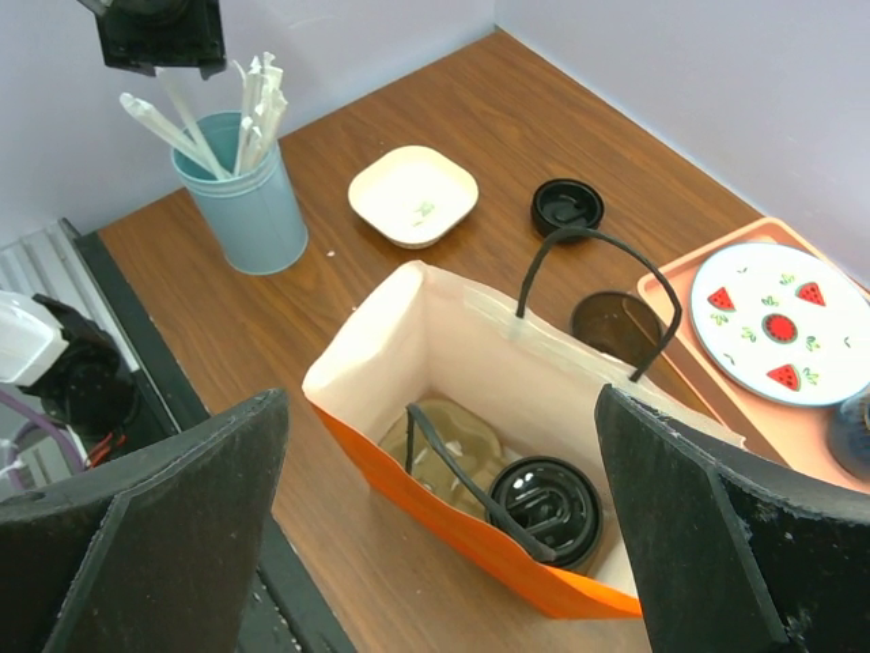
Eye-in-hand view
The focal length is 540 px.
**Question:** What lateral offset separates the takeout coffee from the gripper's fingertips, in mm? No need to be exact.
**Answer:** Right 78 mm

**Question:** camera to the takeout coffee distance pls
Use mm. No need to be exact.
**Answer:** Around 405 mm

